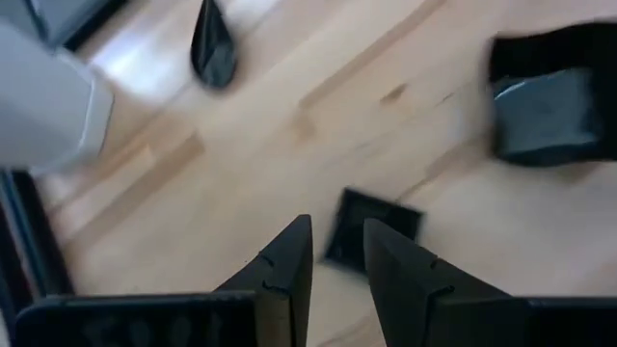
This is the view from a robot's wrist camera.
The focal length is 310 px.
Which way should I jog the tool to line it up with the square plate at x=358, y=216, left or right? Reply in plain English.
Right, no doubt.
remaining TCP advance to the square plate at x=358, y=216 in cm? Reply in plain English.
11.5 centimeters or so.
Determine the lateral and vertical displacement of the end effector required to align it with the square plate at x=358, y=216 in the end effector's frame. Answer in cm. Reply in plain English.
Move the gripper 2.5 centimeters to the right and 5.4 centimeters down.
